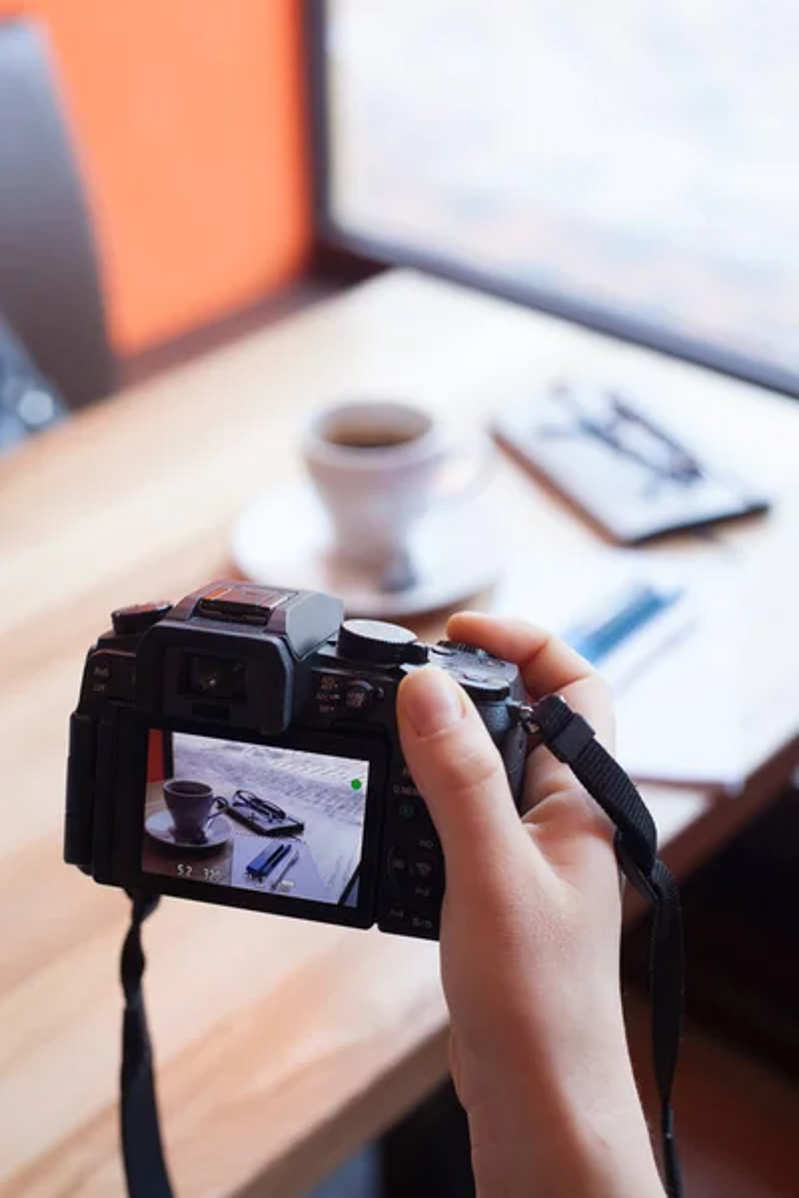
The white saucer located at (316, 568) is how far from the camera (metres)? 1.28
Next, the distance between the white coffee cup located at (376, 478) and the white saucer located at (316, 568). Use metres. 0.08
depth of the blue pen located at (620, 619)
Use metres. 1.22
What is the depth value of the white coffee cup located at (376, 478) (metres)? 1.22
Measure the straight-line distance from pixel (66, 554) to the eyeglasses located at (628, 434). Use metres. 0.36
